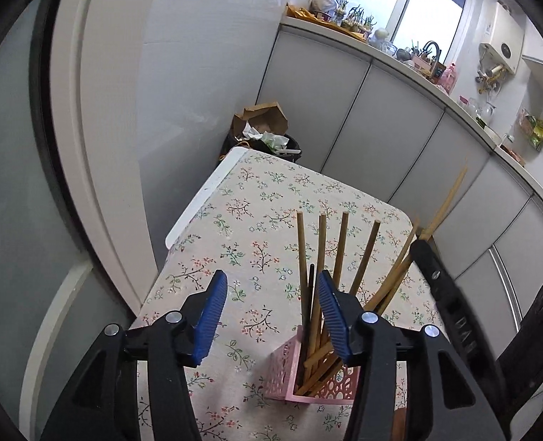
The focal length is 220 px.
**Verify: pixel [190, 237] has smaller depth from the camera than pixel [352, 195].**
yes

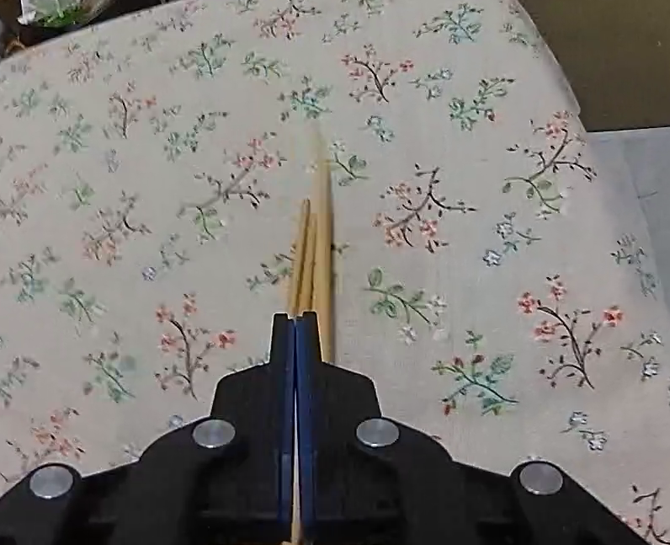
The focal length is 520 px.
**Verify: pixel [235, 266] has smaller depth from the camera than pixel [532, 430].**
no

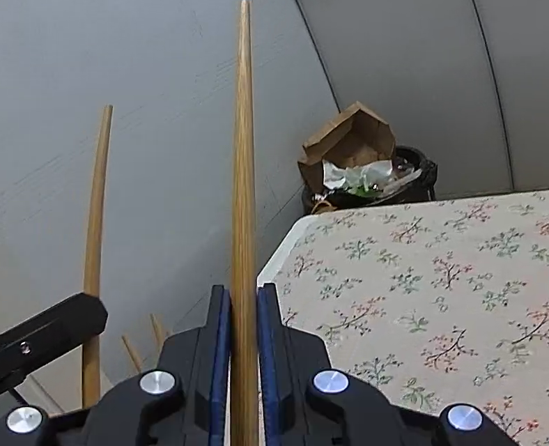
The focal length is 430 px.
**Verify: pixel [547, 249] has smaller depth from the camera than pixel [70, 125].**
yes

